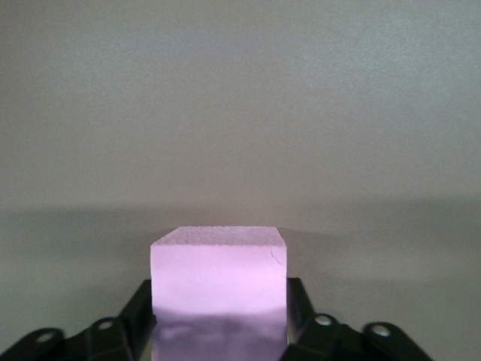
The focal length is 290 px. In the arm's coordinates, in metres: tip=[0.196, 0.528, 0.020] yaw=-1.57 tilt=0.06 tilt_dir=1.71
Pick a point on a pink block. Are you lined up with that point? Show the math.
Pink block: pixel (219, 276)
Spot straight below the gripper: (223, 287)
Offset right in the picture ~ 0.003 m
Offset up in the picture ~ 0.024 m
Picture right, in the arm's axes = (cos(yaw), sin(yaw)) = (cos(-1.57), sin(-1.57)) = (0.001, -1.000)
Picture up, in the arm's axes = (-sin(yaw), cos(yaw)) = (1.000, 0.001)
Move = offset right * picture right + offset up * picture up = 0.003 * (0.001, -1.000) + 0.024 * (1.000, 0.001) = (0.024, -0.003) m
Goal = tip + move = (0.196, 0.528) + (0.024, -0.003) = (0.220, 0.525) m
Length of the move = sqrt(0.024**2 + (-0.003)**2) = 0.024 m
Lined up (within 0.02 m)? 0.024 >= 0.02, so no
